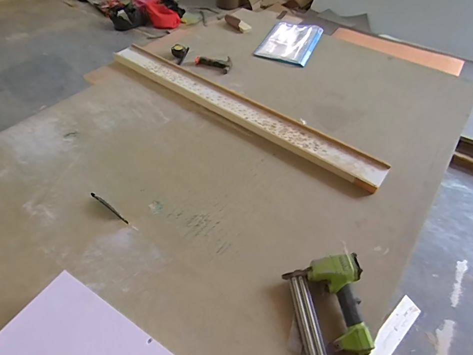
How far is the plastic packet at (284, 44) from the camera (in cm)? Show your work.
Edge pixels: (253, 54), (323, 29)
Actual size: about 36.0 cm
Apparent size = sqrt((323 - 253)^2 + (54 - 29)^2) = 74 px
Focal length: about 300 px
Depth = focal length * actual size / apparent size = 300 * 36.0 / 74 = 145.9 cm
